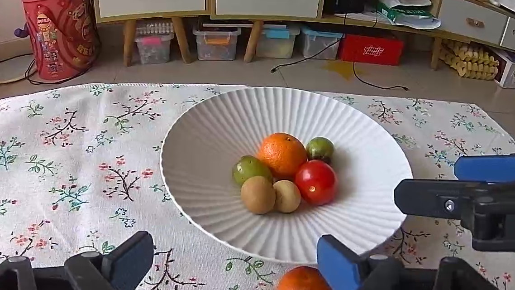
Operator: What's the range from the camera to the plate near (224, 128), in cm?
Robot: Depth: 32.2 centimeters.
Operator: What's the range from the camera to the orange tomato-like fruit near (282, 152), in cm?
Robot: Depth: 28.4 centimeters.
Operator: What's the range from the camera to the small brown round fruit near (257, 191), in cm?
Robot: Depth: 25.3 centimeters.
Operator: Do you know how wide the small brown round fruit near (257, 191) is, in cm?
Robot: About 2.5 centimeters.
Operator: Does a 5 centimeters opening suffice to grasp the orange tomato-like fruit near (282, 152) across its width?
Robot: Yep
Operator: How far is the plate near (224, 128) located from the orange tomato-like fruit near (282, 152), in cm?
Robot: Around 6.8 centimeters.
